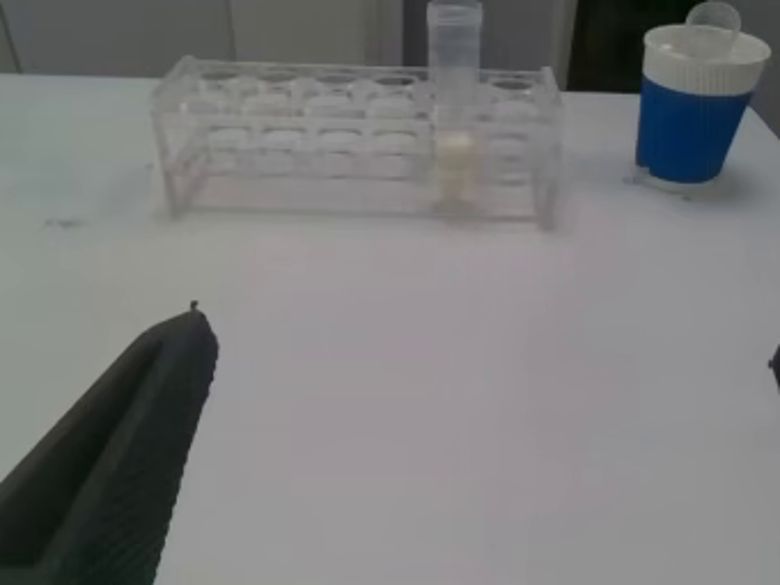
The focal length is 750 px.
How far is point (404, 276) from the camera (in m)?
0.414
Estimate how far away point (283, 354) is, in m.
0.360
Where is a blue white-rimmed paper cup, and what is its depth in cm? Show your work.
Position in the image: (696, 86)
Edge pixels: (642, 102), (745, 110)
Size in the image = sqrt((745 - 642)^2 + (110 - 102)^2) = 103 px
Real size: about 6.4 cm
Depth = focal length * real size / size in the image = 750 * 6.4 / 103 = 46.6 cm
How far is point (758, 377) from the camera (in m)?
0.357
